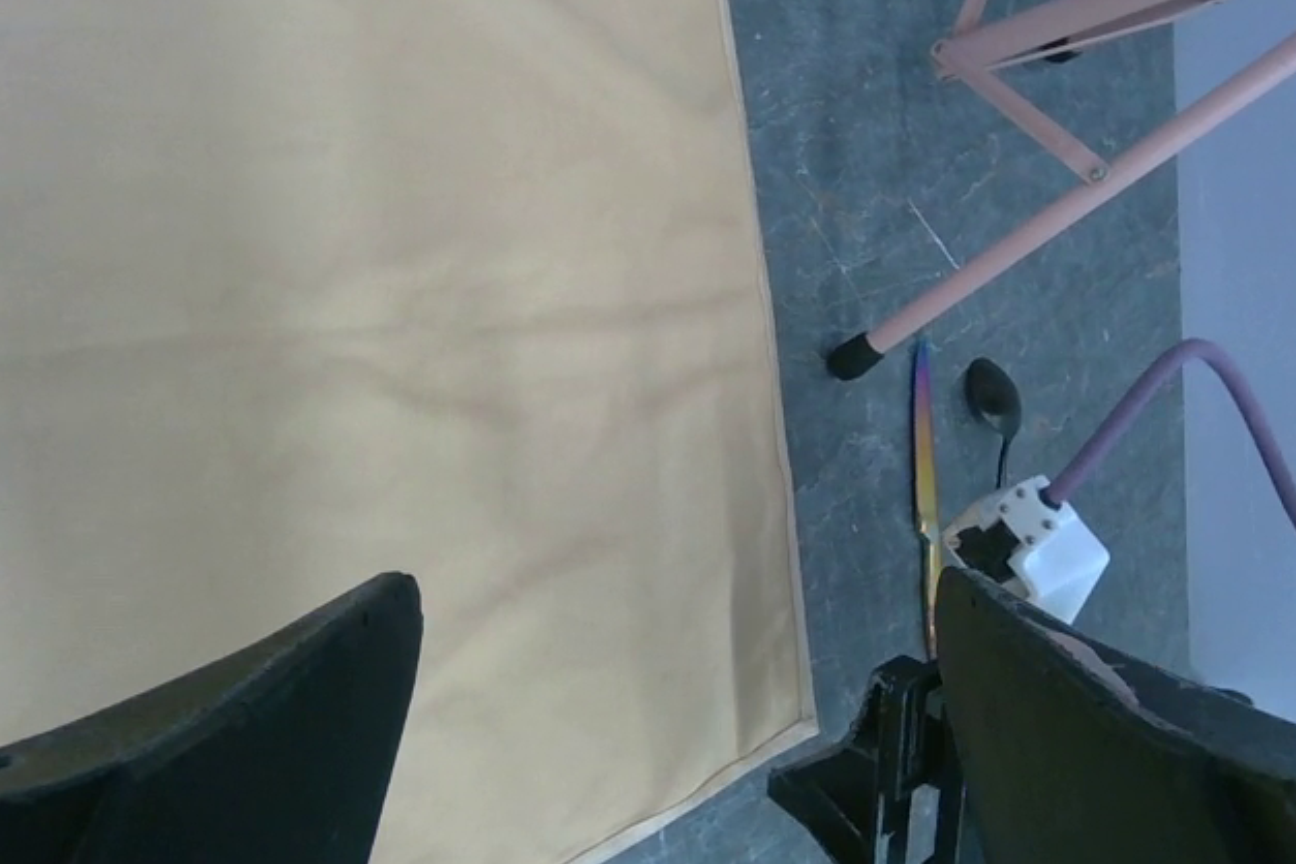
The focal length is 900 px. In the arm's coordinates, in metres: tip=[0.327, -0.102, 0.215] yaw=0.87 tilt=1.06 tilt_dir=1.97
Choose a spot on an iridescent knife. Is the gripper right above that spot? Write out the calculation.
Iridescent knife: pixel (922, 503)
Where the gripper would land: (303, 530)
Offset right in the image ~ 0.358 m
Offset up in the image ~ -0.001 m
Image right, in the arm's axes = (cos(yaw), sin(yaw)) = (cos(0.87), sin(0.87)) = (0.645, 0.764)
Image up, in the arm's axes = (-sin(yaw), cos(yaw)) = (-0.764, 0.645)
Move = offset right * image right + offset up * image up = 0.358 * (0.645, 0.764) + (-0.001) * (-0.764, 0.645) = (0.232, 0.273) m
Target = tip + move = (0.327, -0.102) + (0.232, 0.273) = (0.559, 0.171) m
Length of the move = sqrt(0.232**2 + 0.273**2) = 0.358 m
Lined up (within 0.02 m)? 0.358 >= 0.02, so no
